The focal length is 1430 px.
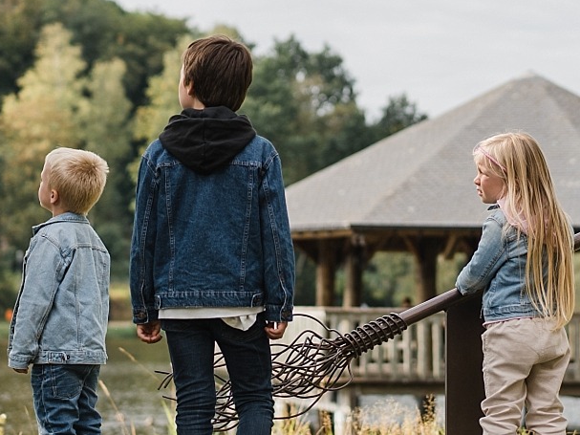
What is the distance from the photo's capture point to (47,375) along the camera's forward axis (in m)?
5.28

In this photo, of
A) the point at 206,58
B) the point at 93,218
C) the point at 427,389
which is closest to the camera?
the point at 206,58

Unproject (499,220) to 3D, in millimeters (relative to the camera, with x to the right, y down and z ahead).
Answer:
(758, 11, 5168)

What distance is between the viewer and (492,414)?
5198 mm

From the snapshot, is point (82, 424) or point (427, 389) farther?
point (427, 389)

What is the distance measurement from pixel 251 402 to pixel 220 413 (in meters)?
0.67

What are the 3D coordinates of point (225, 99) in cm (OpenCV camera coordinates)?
(-21, -39, 474)

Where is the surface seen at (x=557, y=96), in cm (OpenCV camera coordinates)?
(439, -198, 2324)

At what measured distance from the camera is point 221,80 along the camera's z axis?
4.70 metres

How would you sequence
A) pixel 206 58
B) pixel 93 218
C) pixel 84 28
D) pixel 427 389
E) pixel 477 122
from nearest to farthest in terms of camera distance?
pixel 206 58, pixel 427 389, pixel 477 122, pixel 93 218, pixel 84 28

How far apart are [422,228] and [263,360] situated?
554 inches

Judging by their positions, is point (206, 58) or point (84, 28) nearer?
point (206, 58)

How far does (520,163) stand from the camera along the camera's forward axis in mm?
5152

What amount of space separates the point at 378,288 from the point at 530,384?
4470 centimetres

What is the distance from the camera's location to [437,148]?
70.3 feet

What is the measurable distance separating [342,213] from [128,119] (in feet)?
141

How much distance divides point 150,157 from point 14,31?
64.9 m

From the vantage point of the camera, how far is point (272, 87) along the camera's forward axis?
5850cm

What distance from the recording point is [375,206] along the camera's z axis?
1938 centimetres

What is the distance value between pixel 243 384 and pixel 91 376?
0.96 meters

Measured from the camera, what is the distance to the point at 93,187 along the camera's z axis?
5.34 m

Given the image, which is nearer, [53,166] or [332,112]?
[53,166]

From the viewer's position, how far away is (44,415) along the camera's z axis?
532 cm
